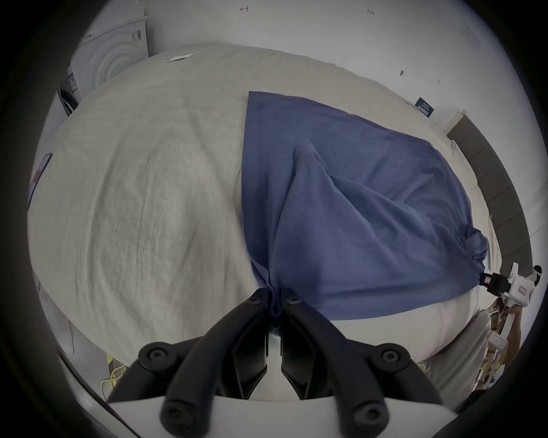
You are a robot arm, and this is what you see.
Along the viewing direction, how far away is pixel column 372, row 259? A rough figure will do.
14 centimeters
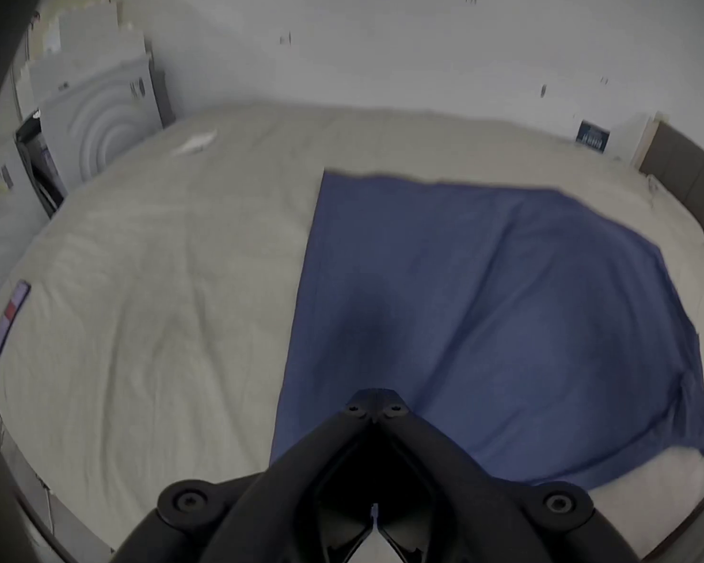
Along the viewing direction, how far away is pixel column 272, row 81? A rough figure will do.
84 centimeters
